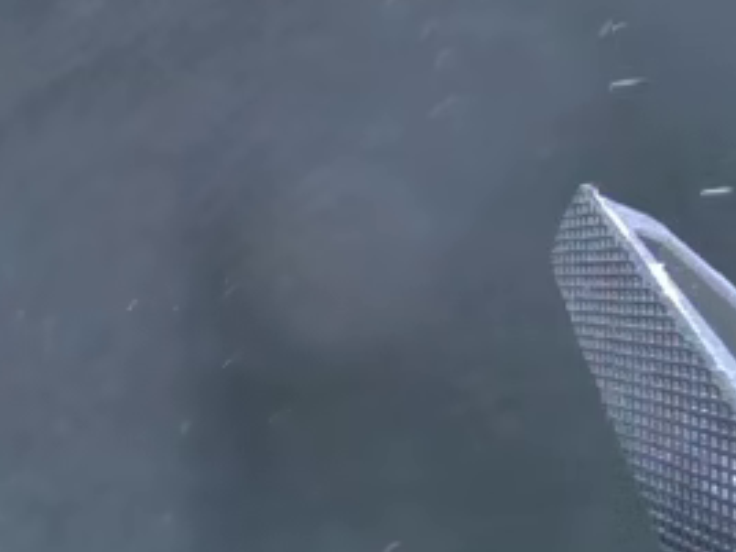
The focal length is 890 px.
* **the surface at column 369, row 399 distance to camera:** 22 cm
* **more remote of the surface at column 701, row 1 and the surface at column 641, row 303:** the surface at column 701, row 1
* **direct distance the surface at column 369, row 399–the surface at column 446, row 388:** 2 cm
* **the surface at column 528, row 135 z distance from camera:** 25 cm
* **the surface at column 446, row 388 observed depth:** 22 cm
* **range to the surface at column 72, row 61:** 23 cm
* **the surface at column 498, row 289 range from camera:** 23 cm
